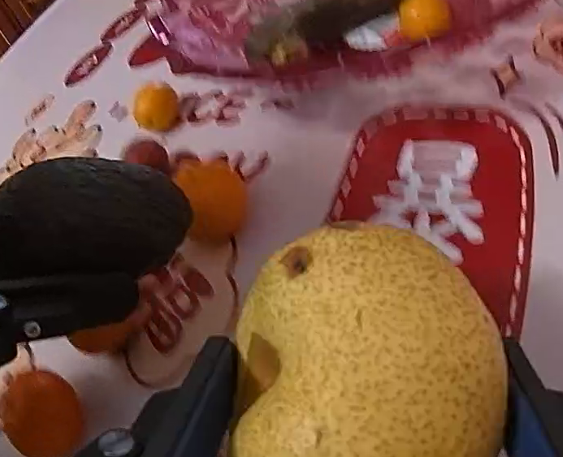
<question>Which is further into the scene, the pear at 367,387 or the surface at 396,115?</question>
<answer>The surface at 396,115</answer>
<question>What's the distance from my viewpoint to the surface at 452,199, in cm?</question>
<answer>Roughly 21.5 cm</answer>
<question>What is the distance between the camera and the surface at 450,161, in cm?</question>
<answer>Roughly 22.7 cm</answer>
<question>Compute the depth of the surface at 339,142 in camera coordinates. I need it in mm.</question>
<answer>Roughly 262 mm</answer>
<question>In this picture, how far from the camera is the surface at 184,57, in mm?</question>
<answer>Roughly 243 mm</answer>
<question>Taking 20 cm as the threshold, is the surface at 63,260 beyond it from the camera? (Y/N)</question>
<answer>N</answer>
